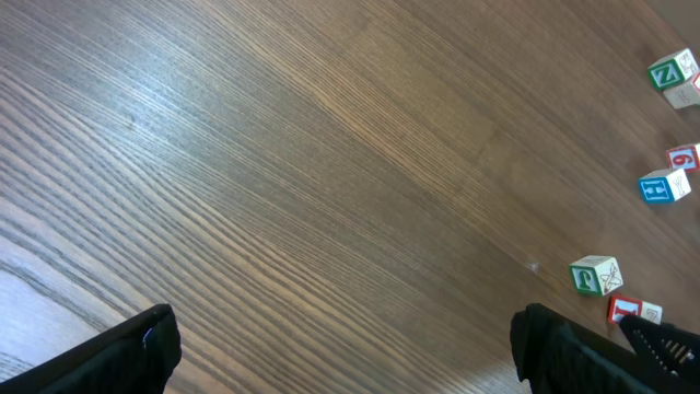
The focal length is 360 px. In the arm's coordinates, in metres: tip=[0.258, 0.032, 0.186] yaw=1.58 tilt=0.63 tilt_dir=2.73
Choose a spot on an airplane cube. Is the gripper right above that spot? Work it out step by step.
Airplane cube: at (596, 275)
Where the gripper would land: (279, 266)
Offset right in the picture ≈ 0.302 m
Offset up in the picture ≈ -0.013 m
Picture right, in the arm's axes = (cos(yaw), sin(yaw)) = (cos(1.58), sin(1.58)) = (-0.009, 1.000)
Picture up, in the arm's axes = (-sin(yaw), cos(yaw)) = (-1.000, -0.009)
Move = offset right × picture right + offset up × picture up = 0.302 × (-0.009, 1.000) + (-0.013) × (-1.000, -0.009) = (0.010, 0.302) m
Goal = tip + move = (0.258, 0.032) + (0.010, 0.302) = (0.268, 0.334) m
Distance to move = √(0.010² + 0.302²) = 0.302 m
Lined up (within 0.02 m)? 0.302 ≥ 0.02, so no
